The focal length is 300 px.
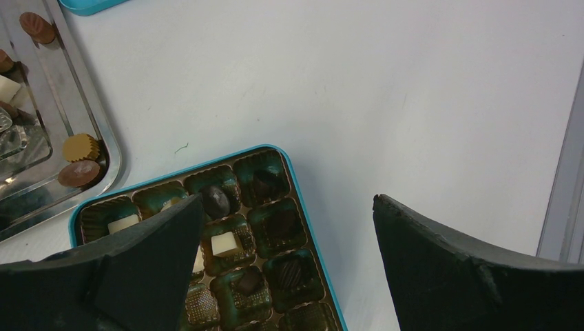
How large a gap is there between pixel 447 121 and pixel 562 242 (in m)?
0.167

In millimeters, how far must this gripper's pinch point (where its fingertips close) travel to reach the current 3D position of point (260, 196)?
122

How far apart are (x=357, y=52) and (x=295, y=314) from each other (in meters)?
0.278

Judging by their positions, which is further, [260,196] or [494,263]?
[260,196]

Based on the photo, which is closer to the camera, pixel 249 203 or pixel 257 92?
pixel 249 203

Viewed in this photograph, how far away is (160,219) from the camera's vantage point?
106 millimetres

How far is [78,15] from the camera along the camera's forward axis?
341 mm

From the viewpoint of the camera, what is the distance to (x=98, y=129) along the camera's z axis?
0.307m

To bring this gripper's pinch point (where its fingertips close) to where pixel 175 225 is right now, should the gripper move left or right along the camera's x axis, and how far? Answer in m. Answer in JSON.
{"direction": "left", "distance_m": 0.042}

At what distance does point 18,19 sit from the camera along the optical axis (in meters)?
0.336

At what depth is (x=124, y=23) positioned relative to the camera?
34.0cm

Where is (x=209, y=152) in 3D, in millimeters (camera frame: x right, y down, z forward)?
(-83, -15, 306)

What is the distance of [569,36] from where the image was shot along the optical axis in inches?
13.57

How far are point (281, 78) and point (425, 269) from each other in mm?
273

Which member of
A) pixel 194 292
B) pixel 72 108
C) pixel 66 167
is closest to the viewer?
pixel 194 292

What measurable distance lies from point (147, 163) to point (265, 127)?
0.126m

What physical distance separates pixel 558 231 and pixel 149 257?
38.3cm

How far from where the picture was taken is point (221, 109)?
1.042 ft

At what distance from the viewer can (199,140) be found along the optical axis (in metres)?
0.309

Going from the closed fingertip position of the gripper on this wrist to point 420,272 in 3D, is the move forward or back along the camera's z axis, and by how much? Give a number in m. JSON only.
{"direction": "back", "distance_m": 0.054}

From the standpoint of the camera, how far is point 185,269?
0.405 feet

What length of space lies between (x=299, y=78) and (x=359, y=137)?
92 mm

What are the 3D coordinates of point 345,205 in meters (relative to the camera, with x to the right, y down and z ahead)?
(0.055, 0.038, 0.296)

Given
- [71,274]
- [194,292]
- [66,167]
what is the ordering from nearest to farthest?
[71,274]
[194,292]
[66,167]

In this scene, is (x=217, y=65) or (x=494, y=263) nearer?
(x=494, y=263)

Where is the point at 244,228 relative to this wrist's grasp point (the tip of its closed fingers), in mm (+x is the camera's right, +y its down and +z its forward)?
(-38, 37, 110)

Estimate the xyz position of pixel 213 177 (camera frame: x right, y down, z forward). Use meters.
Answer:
(-0.067, 0.010, 0.261)
